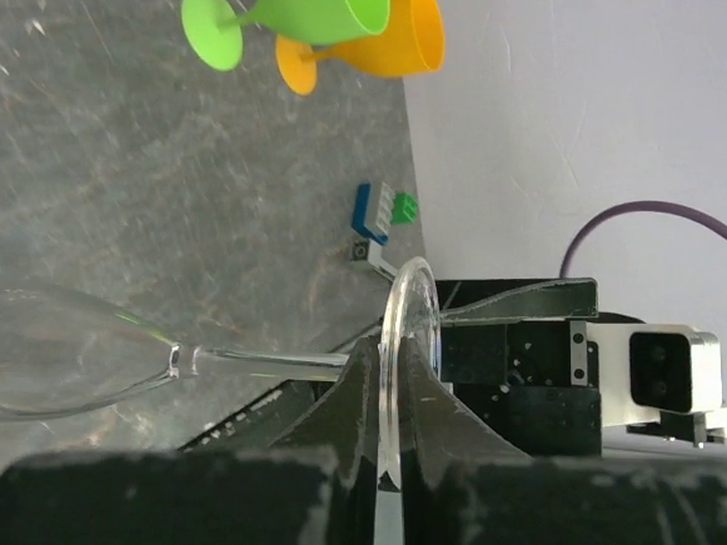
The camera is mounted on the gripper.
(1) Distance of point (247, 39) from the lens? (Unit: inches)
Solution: about 22 in
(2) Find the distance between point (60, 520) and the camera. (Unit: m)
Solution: about 0.03 m
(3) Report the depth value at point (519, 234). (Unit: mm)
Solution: about 873 mm
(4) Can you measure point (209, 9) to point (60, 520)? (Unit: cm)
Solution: about 56 cm
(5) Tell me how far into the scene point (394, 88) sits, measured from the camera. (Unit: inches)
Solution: about 33 in
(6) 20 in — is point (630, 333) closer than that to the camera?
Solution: yes
